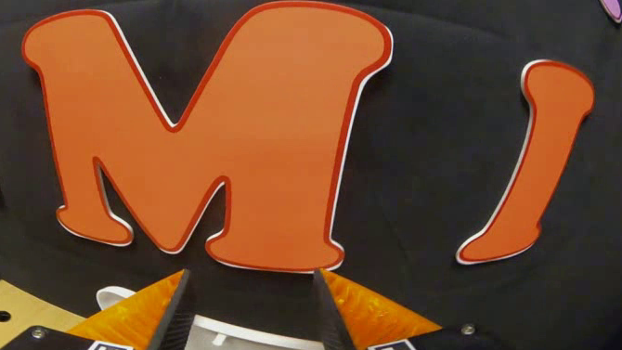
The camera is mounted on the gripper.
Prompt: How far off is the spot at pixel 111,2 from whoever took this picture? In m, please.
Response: approximately 0.173 metres

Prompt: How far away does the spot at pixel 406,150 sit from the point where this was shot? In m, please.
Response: approximately 0.249 metres

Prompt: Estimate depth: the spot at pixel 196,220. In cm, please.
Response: approximately 26.8 centimetres

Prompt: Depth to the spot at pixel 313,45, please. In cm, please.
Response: approximately 20.4 centimetres

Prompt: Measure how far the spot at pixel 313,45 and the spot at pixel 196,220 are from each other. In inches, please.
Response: approximately 8.2 inches

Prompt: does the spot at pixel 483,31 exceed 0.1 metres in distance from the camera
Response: yes

